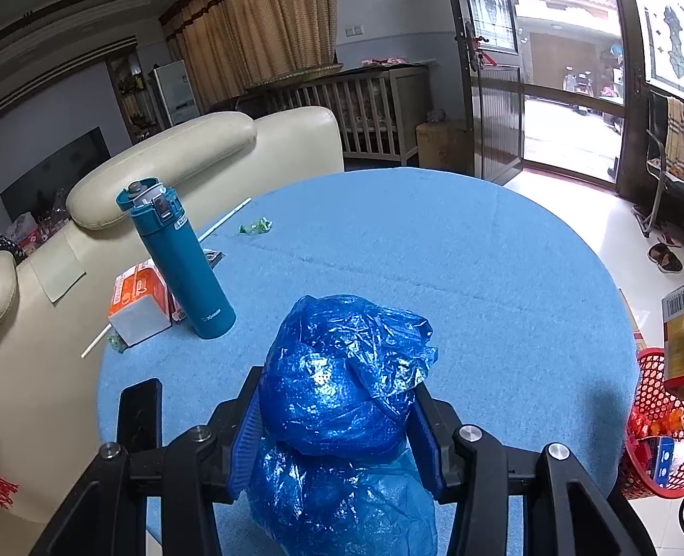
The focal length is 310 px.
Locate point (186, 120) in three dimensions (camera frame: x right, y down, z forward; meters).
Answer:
(-2.207, -2.303, 3.688)

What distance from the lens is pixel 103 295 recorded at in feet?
1.783

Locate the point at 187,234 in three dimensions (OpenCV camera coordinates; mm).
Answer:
(-180, -52, 332)

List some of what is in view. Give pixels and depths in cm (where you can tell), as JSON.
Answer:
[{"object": "small green wrapper", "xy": [255, 226], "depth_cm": 63.9}, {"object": "round desk", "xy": [433, 260], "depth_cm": 45.6}, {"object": "orange-and-white box", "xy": [138, 306], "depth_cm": 39.3}, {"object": "black phone", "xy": [141, 413], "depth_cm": 30.4}, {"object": "crumpled blue bag", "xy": [344, 393], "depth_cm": 9.1}, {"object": "red basket", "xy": [657, 439]}]

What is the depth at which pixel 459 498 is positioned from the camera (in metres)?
0.059

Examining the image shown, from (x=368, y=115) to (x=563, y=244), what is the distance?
76.44 inches

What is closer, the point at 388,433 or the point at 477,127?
the point at 388,433

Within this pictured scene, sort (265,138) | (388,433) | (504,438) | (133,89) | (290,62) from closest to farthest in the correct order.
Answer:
(388,433) < (504,438) < (265,138) < (290,62) < (133,89)

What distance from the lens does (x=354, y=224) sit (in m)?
0.579

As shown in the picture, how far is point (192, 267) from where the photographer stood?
0.347 meters

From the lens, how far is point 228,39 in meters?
2.747

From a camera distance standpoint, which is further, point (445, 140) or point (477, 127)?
point (445, 140)

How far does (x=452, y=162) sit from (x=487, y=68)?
82.5cm

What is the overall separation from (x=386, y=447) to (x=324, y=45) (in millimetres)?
3238

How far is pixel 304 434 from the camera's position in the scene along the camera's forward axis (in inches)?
3.37

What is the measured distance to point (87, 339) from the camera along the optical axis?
1.699 ft

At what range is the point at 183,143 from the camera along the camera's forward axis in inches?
24.22

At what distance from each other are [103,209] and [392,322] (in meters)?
0.657
